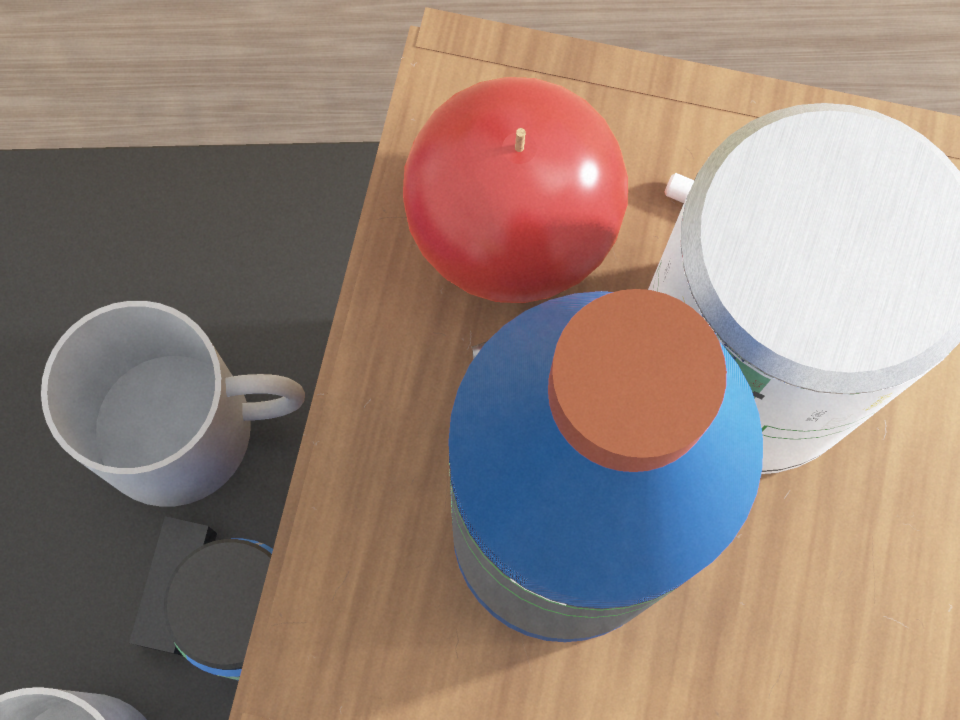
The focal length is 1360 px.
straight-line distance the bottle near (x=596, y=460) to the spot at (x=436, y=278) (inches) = 8.0
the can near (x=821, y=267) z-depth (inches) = 12.6
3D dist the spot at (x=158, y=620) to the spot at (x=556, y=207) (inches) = 16.9
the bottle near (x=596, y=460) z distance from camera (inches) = 9.5
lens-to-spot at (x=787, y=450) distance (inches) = 14.9
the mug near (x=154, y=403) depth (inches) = 30.4
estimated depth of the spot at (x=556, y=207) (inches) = 14.9
